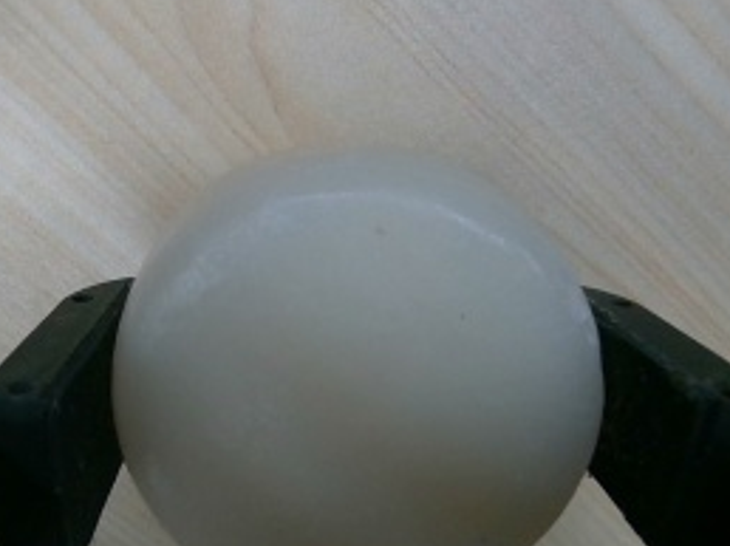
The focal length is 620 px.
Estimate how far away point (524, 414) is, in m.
0.07
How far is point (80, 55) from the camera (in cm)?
12.3
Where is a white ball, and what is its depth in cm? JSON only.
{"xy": [357, 360], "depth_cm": 7.3}
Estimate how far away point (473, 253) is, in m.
0.07
